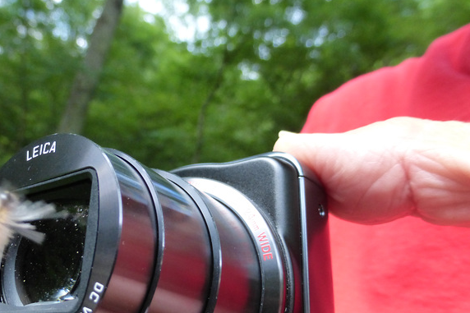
(1) If you measured the lens glass element at x=54, y=252 with a tape, what would you get along its longest side?
A: 2.7 cm
B: 0.3 cm
C: 0.7 cm
D: 1.3 cm
Solution: A: 2.7 cm
(2) Please tell me the depth of the lens glass element at x=54, y=252 as seen from the camera.
A: 7.0 cm
B: 3.8 cm
C: 12.9 cm
D: 2.1 cm
Solution: C: 12.9 cm
